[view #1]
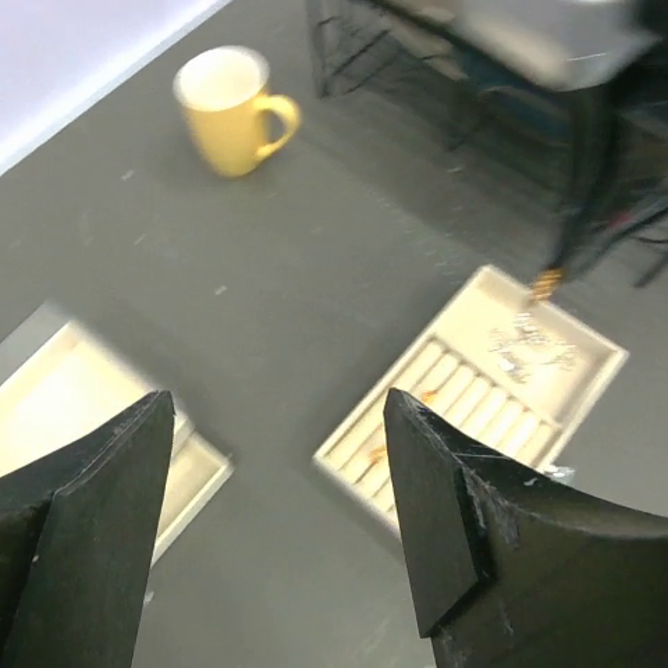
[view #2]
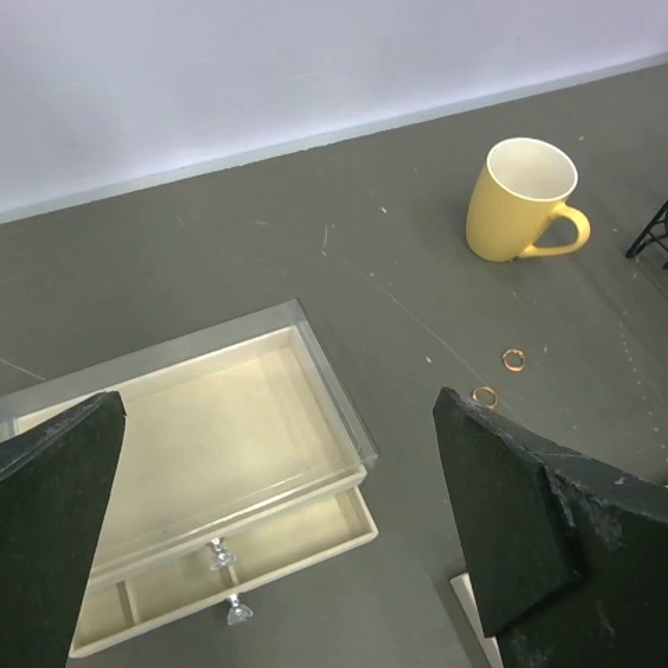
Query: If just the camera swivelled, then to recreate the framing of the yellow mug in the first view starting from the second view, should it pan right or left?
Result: Right
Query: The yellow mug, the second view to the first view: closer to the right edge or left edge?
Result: Left edge
